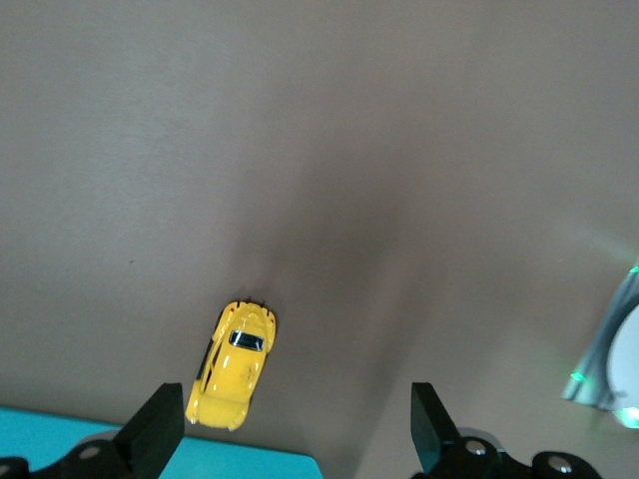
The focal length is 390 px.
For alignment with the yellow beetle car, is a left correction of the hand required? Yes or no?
Yes.

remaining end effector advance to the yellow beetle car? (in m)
~0.120 meters.

